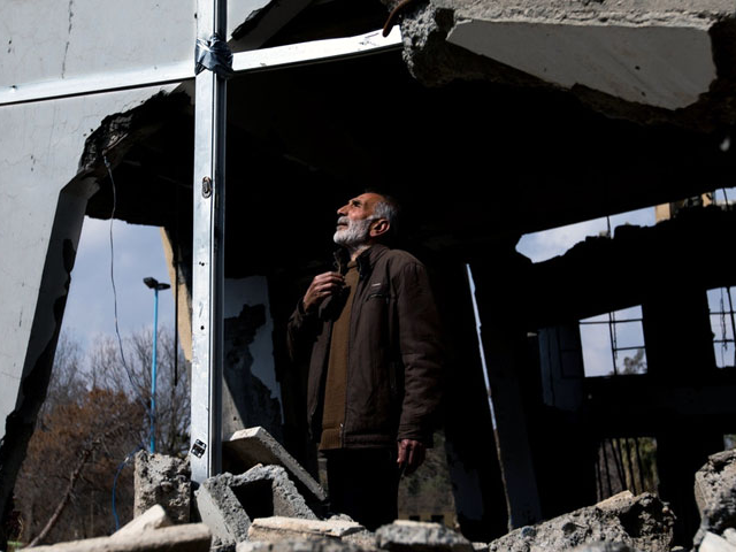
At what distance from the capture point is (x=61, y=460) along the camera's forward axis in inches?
926

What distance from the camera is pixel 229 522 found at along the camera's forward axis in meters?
3.09

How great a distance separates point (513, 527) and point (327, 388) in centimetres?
453

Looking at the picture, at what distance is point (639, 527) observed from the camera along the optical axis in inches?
137

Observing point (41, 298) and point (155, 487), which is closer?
point (155, 487)

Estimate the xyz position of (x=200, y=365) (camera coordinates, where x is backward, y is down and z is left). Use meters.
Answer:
(-3.62, 0.38, 0.72)

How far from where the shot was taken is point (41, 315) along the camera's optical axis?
406 centimetres

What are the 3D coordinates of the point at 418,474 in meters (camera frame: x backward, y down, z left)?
(-25.14, 5.95, -1.50)

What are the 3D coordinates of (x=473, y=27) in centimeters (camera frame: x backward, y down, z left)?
(-359, -107, -45)

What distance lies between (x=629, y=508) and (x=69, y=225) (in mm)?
2915

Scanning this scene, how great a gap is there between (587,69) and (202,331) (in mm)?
1964

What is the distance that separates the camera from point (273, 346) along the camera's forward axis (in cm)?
634

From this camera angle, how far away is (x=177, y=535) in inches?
89.6

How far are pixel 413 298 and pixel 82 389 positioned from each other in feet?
75.1

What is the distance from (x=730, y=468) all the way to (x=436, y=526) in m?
1.39

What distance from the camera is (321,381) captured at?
363 centimetres

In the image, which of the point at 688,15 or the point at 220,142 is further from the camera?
the point at 220,142

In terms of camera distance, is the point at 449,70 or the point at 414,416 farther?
the point at 449,70

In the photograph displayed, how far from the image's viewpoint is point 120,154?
13.7 ft

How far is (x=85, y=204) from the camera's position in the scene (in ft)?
14.0

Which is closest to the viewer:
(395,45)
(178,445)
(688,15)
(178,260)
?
(688,15)

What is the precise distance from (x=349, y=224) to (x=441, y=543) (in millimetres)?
2035

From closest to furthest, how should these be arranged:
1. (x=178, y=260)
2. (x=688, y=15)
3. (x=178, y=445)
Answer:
(x=688, y=15) < (x=178, y=260) < (x=178, y=445)
